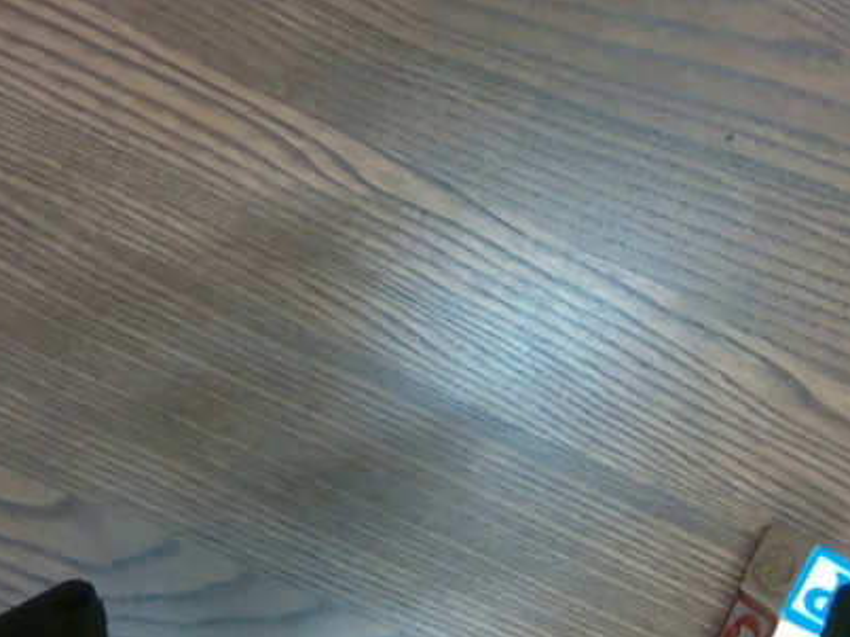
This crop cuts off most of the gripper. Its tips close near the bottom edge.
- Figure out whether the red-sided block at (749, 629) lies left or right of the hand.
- Right.
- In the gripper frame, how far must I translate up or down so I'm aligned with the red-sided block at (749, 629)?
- 0.130 metres down.
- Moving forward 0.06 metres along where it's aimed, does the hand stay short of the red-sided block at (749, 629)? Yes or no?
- Yes.
